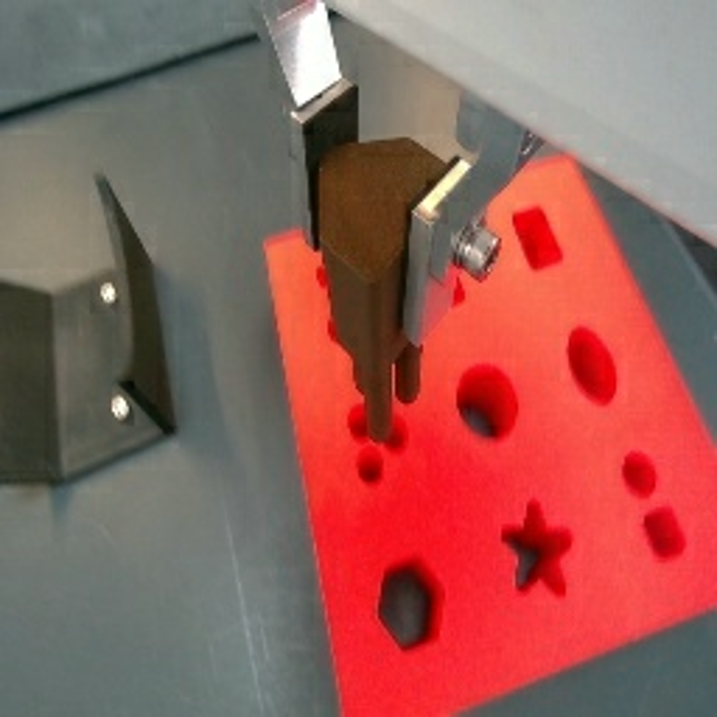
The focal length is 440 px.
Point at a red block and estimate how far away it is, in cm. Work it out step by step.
Pixel: (553, 424)
Edges: (307, 492), (681, 384)
Apparent size = sqrt((681 - 307)^2 + (492 - 384)^2) = 389 px
Real size: about 22.5 cm
Depth = focal length * real size / apparent size = 440 * 22.5 / 389 = 25.4 cm
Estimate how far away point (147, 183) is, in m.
0.38
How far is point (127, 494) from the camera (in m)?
0.29
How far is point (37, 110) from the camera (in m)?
0.41
